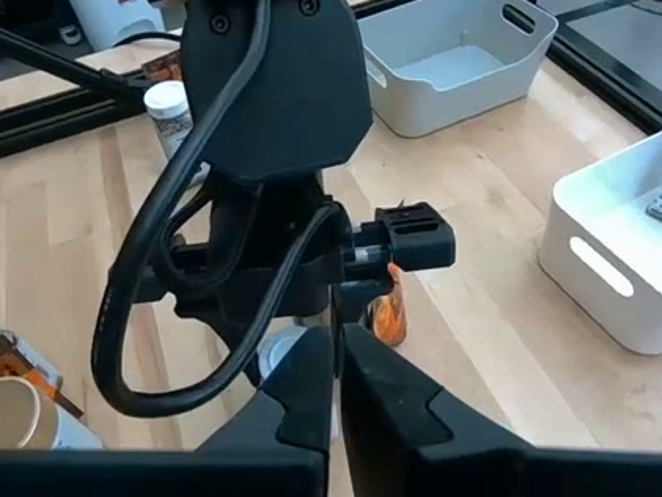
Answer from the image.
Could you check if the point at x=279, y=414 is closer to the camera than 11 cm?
yep
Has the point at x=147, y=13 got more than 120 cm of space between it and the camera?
yep
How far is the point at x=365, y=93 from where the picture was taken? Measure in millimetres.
approximately 168 mm
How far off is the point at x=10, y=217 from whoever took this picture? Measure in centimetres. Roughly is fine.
approximately 54 cm
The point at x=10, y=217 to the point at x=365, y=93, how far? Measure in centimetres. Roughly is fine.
approximately 53 cm
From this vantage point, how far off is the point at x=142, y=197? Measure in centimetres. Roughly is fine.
approximately 55 cm
